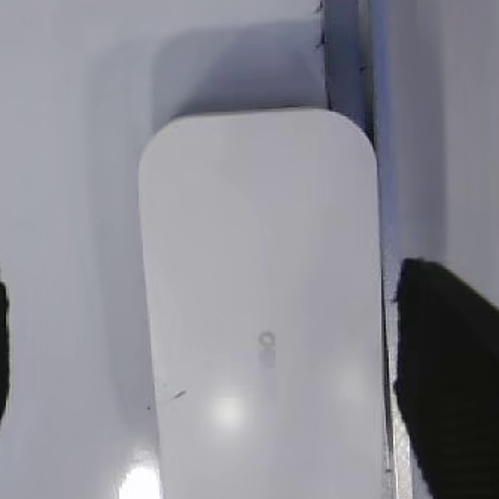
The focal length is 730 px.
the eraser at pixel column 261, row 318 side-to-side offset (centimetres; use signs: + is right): 2
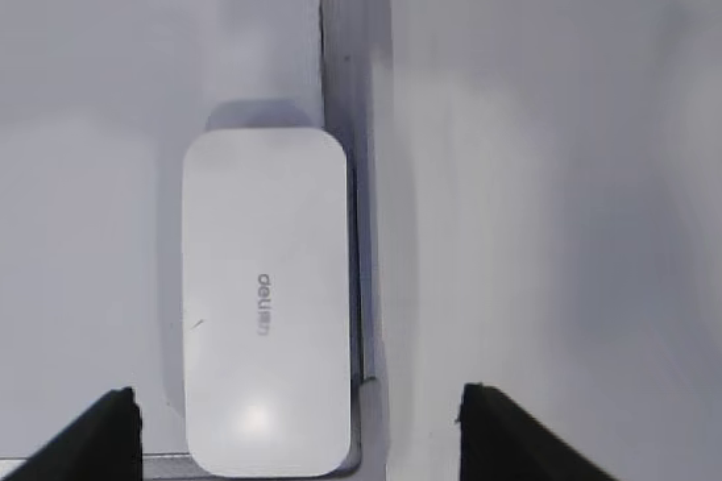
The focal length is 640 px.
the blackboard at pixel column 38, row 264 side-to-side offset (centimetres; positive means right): -10
